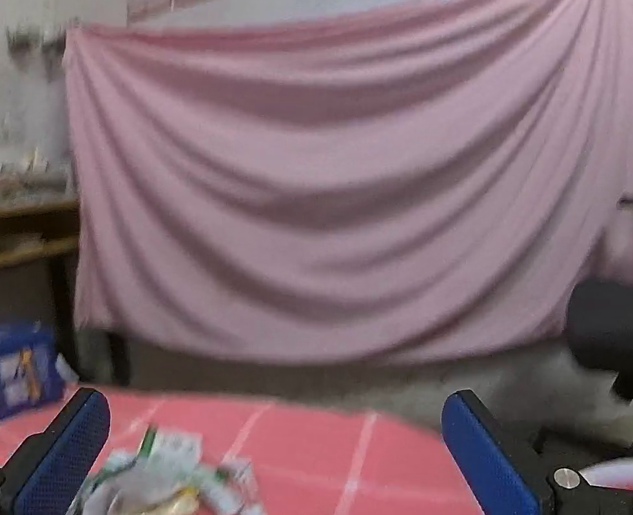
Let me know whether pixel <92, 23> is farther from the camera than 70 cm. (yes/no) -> yes
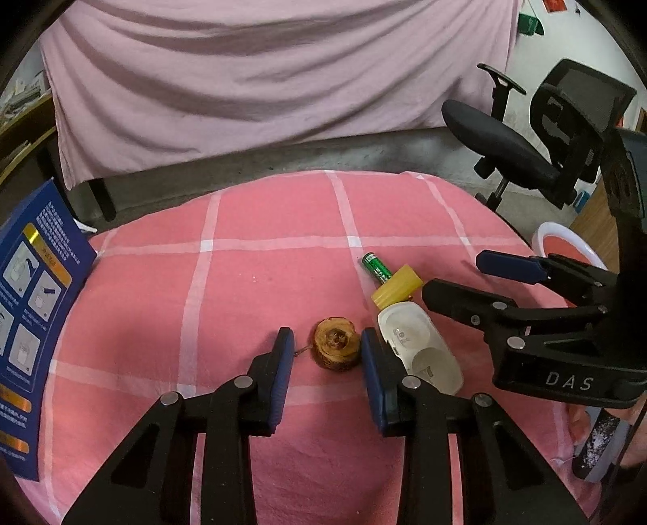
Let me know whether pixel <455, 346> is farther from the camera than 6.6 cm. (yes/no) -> yes
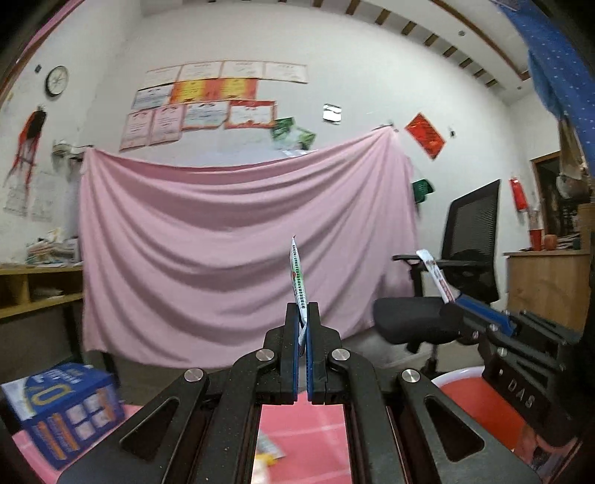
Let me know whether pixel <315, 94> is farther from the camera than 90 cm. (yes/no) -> yes
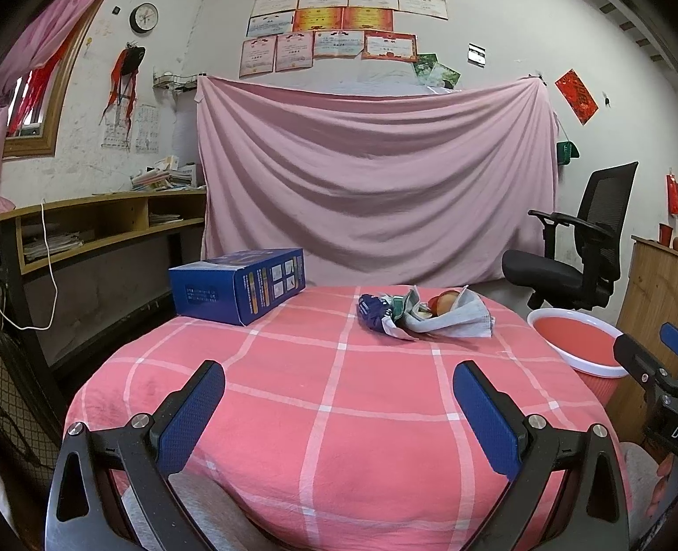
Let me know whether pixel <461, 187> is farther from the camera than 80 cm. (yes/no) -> yes
